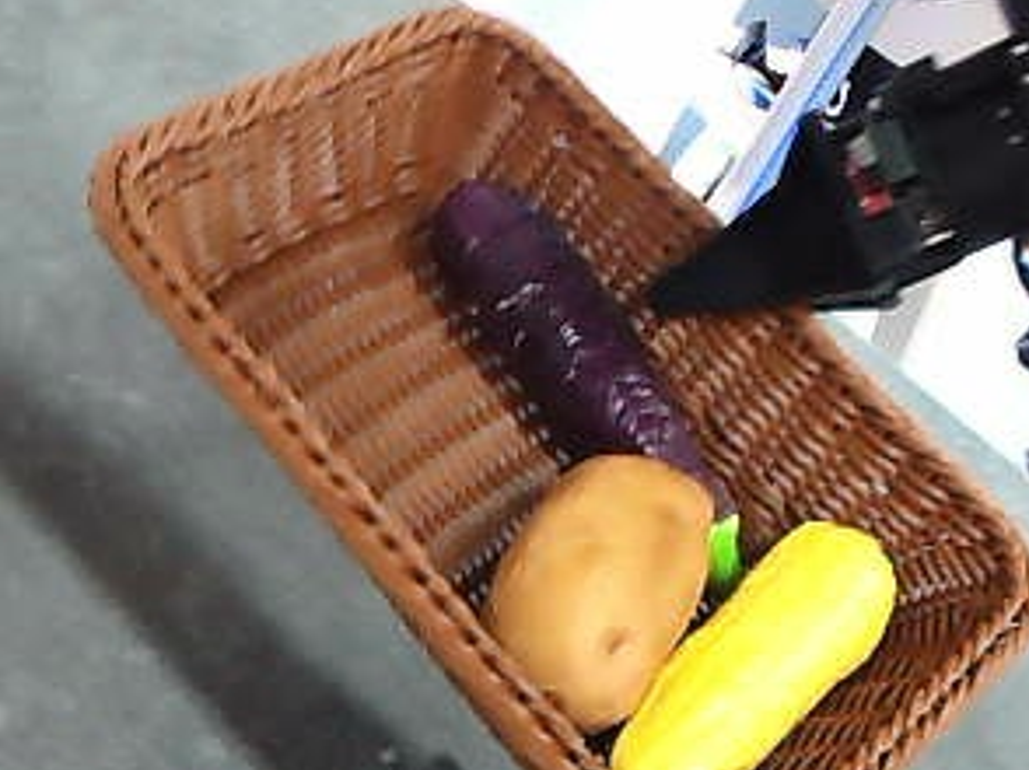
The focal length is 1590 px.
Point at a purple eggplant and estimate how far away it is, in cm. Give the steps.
Location: (561, 330)
Endpoints: (546, 414), (639, 346)
Apparent size = √((639 − 546)² + (414 − 346)²) = 115 px
Real size ≈ 4.3 cm
Depth = focal length × real size ÷ apparent size = 1590 × 4.3 ÷ 115 = 59.5 cm
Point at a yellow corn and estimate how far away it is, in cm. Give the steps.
Location: (757, 663)
Endpoints: (704, 620), (803, 719)
Apparent size = √((803 − 704)² + (719 − 620)²) = 140 px
Real size ≈ 4.5 cm
Depth = focal length × real size ÷ apparent size = 1590 × 4.5 ÷ 140 = 51.1 cm
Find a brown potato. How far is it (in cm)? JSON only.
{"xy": [600, 586], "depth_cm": 50.2}
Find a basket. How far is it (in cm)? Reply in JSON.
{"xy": [288, 243], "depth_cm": 58.3}
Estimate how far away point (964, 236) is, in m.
0.484
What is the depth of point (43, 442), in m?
0.625
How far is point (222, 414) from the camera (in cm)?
68.0
